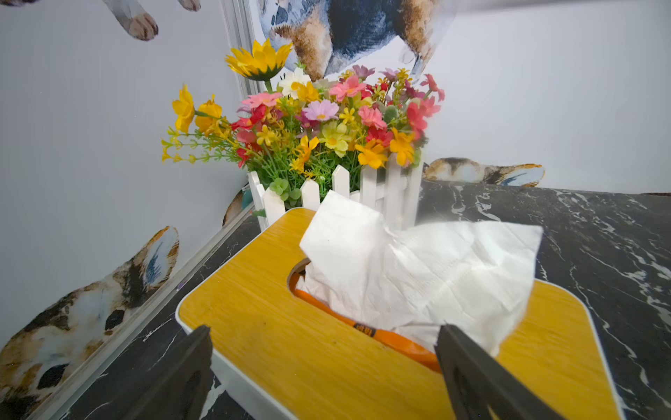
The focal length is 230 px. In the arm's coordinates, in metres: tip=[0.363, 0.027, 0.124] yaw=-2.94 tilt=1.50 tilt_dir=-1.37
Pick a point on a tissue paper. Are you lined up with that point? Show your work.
Tissue paper: pixel (423, 277)
Spot straight below the gripper: (331, 366)
Gap right in the image ~ 0.045 m
Gap up in the image ~ 0.021 m
Image right, in the arm's axes = (cos(yaw), sin(yaw)) = (cos(-2.94), sin(-2.94)) = (-0.980, -0.200)
Image up, in the arm's axes = (-sin(yaw), cos(yaw)) = (0.200, -0.980)
Move = gap right * image right + gap up * image up = 0.045 * (-0.980, -0.200) + 0.021 * (0.200, -0.980) = (-0.040, -0.030) m
Target = tip + move = (0.363, 0.027) + (-0.040, -0.030) = (0.323, -0.003) m
Distance to move = sqrt((-0.040)**2 + (-0.030)**2) = 0.050 m
Lined up (within 0.02 m)? 0.050 >= 0.02, so no
